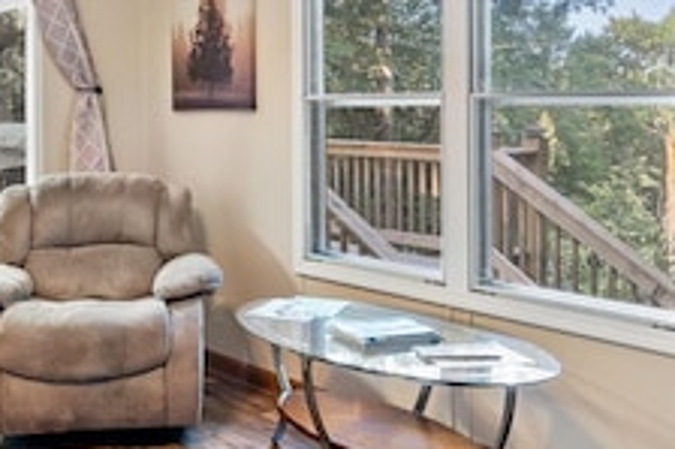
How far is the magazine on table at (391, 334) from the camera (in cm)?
301.2
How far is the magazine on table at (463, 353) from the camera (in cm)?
276.6
